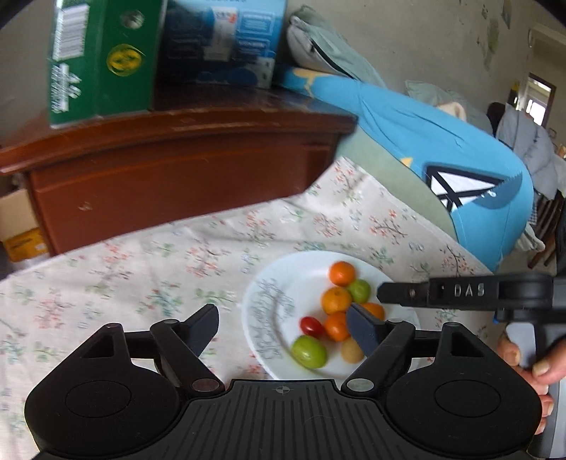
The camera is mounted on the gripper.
Is pixel (488, 214) more in the foreground than pixel (76, 329)? Answer yes or no. No.
which one closer to camera, pixel (459, 200) or pixel (248, 203)? Pixel (459, 200).
How far do you reckon pixel (459, 200) is from pixel (263, 82)? Roughly is fine. 411 millimetres.
